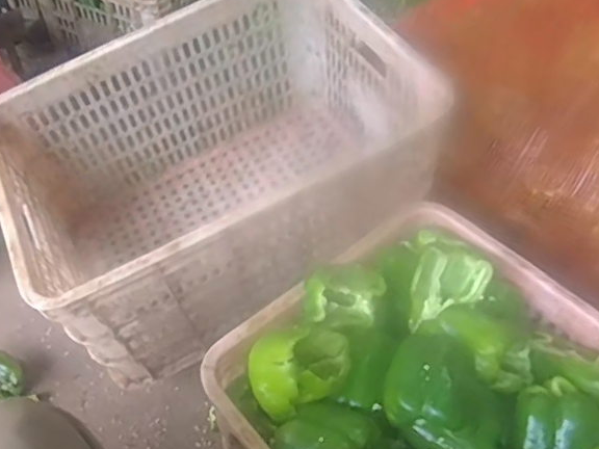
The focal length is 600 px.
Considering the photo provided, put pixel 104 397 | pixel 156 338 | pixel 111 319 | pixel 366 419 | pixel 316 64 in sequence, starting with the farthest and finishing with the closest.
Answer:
pixel 316 64 → pixel 104 397 → pixel 156 338 → pixel 111 319 → pixel 366 419

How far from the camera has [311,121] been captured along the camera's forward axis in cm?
113.8

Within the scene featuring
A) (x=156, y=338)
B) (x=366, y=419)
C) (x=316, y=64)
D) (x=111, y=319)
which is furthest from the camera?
(x=316, y=64)

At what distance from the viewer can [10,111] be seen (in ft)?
2.661

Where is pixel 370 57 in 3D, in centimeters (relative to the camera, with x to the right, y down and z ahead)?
(9.6, -23.1, 84.9)

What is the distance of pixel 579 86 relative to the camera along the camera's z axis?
2.986 ft

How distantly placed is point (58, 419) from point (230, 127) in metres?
0.759

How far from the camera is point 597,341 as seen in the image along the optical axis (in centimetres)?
69.1

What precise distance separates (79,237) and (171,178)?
19.8cm

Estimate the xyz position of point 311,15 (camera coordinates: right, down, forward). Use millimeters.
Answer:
(17, -333, 962)

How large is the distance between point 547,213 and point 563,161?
7.5 cm

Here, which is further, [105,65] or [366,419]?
[105,65]

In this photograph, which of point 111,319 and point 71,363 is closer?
point 111,319

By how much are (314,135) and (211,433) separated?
21.62 inches

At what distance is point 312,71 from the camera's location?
1.064 metres

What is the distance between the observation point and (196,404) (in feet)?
2.951

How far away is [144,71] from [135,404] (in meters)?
0.512

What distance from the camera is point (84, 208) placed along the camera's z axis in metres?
1.037

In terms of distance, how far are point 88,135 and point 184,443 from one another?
497 millimetres

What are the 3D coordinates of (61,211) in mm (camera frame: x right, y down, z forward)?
(-415, -23, 1010)

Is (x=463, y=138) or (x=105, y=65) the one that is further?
(x=463, y=138)

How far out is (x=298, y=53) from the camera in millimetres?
1024

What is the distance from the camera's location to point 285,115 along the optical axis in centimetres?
115.1
